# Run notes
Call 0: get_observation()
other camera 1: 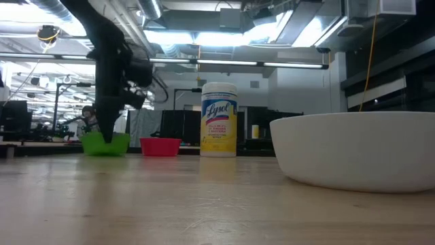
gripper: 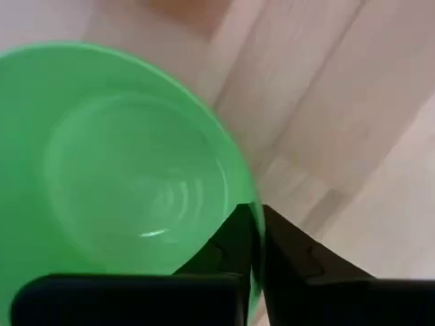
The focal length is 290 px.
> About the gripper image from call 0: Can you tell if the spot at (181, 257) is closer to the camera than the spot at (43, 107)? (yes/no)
no
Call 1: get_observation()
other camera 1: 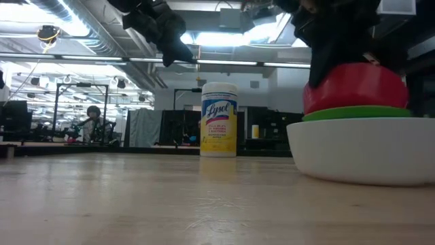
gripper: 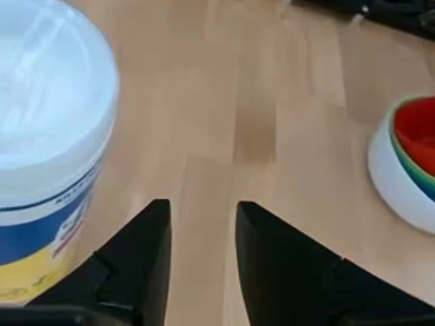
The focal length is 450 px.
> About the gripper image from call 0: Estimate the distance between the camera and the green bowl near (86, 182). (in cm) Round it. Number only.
14
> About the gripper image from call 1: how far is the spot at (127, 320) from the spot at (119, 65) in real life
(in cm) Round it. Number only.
45
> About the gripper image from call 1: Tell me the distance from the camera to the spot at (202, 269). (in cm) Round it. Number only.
39
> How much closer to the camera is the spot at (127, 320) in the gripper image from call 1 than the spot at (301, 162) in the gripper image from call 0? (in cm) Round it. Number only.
8
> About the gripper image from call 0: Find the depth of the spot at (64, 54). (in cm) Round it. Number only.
11
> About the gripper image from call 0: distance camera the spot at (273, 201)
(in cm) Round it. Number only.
14
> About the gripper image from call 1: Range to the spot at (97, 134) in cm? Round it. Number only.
19
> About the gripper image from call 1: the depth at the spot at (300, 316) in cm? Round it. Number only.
7
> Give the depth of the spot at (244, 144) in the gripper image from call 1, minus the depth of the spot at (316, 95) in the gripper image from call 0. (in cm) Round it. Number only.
35
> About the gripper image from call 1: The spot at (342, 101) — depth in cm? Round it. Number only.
57
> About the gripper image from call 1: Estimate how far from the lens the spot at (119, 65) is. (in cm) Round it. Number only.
47
